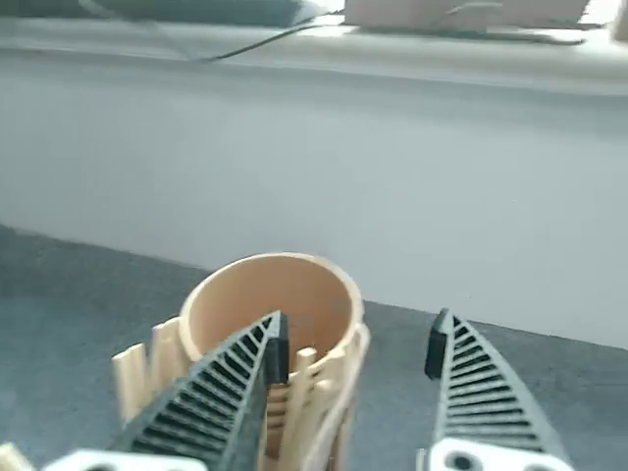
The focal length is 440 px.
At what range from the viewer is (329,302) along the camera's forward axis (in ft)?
0.702

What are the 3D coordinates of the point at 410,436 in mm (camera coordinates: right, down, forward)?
(67, 158, 352)

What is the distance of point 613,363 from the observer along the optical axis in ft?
1.385

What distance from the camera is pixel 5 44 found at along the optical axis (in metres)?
0.487

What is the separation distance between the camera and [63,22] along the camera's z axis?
44.4 cm

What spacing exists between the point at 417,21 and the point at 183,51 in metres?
0.215

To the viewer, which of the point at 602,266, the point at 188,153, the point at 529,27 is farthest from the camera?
the point at 188,153

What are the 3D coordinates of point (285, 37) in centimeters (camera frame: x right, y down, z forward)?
(-3.5, -16.8, 37.6)

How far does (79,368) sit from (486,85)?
42.8 cm

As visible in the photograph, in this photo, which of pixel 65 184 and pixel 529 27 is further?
pixel 65 184

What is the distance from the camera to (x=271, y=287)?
223 millimetres

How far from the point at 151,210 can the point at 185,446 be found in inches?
19.92

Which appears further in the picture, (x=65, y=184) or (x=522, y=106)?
(x=65, y=184)

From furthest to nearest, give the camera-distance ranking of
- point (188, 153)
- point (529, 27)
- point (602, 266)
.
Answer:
1. point (188, 153)
2. point (602, 266)
3. point (529, 27)

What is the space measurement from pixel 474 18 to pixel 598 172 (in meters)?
0.159

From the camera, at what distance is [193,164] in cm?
49.3

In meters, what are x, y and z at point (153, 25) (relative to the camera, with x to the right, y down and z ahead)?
(-0.161, -0.197, 0.414)

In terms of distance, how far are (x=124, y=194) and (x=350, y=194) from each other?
291 mm

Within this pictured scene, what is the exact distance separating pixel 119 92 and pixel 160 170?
0.297 feet

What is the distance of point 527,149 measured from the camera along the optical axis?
37.1 cm

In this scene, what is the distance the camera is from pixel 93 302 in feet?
1.594

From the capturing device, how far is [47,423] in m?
0.352

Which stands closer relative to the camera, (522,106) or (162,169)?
(522,106)
